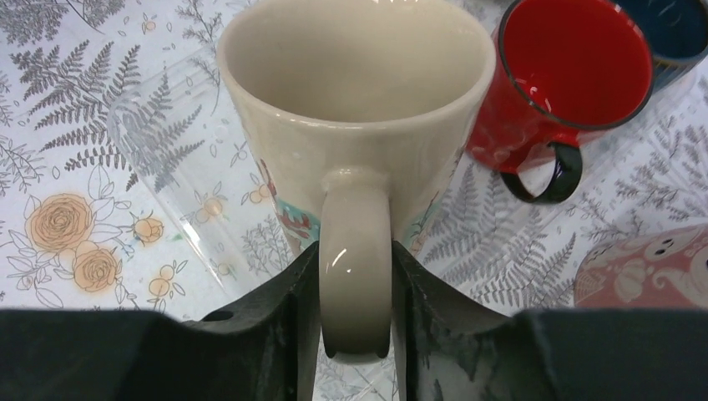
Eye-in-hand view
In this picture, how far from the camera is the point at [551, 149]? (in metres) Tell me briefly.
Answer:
The point at [551, 149] is at a depth of 0.201 m.
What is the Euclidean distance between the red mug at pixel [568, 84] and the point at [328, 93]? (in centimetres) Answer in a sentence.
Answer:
The distance from the red mug at pixel [568, 84] to the point at [328, 93] is 17.3 cm.
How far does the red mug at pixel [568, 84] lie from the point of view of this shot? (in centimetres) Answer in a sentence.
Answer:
From where the picture was taken, the red mug at pixel [568, 84] is about 23.9 cm away.
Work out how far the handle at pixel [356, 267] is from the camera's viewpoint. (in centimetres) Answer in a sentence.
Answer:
The handle at pixel [356, 267] appears at a camera distance of 9.2 cm.
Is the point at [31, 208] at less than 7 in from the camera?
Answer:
no
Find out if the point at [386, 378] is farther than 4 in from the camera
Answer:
yes
